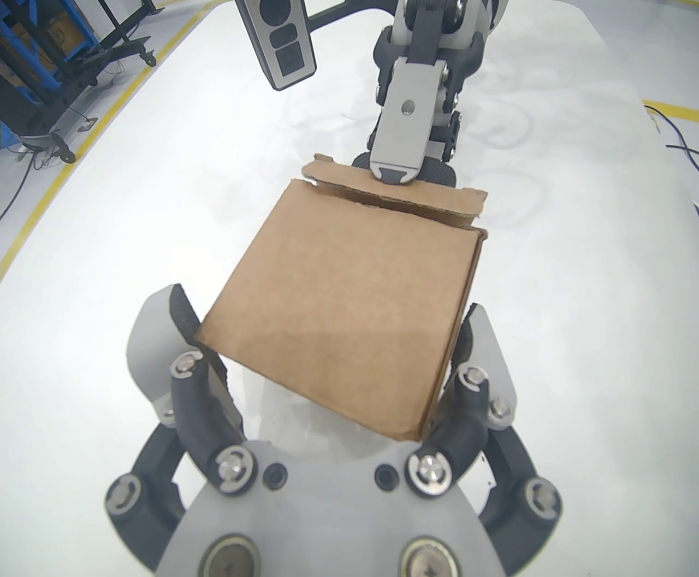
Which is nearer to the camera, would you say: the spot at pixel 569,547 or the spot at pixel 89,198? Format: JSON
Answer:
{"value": "spot at pixel 569,547"}
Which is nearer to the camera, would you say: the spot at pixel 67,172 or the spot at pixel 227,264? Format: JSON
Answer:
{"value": "spot at pixel 227,264"}
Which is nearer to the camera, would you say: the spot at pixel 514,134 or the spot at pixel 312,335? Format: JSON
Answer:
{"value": "spot at pixel 312,335"}
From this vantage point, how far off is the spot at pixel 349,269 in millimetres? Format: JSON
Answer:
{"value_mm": 95}
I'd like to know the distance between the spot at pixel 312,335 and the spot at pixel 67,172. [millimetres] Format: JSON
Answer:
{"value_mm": 2075}
